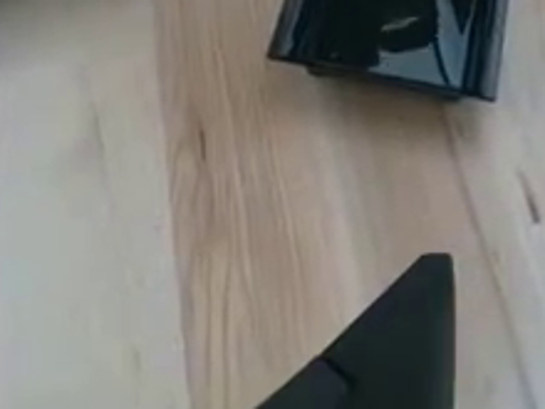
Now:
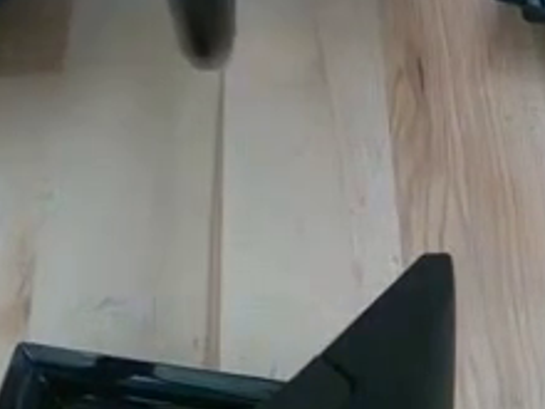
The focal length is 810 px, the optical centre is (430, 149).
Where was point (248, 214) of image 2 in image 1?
[16, 308]
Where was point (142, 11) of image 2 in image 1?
out of view
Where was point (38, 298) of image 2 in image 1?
out of view
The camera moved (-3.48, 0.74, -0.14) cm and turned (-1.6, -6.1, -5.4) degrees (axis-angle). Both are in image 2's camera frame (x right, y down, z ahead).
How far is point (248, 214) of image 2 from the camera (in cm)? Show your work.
In image 1: (16, 308)
Lens distortion: small
Corrected for the turn = (16, 308) rotated by (1.6, 6.1, 5.4) degrees = (110, 244)
Parallax in x = 110 − 248 = -138 px
Pixels from centre = 110 − 430 = -320 px
Depth = (focal length × move right − pixels from centre × move ahead) / parallax = (810 × (-3.48) − (-320) × (-0.14)) / (-138) = (-2818.8 − 44.8) / (-138) = -2863.6 / (-138) = 20.8 cm
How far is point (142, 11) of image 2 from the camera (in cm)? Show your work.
In image 1: out of view, so can't triangulate
Depth by eye ≈ 23.1 cm
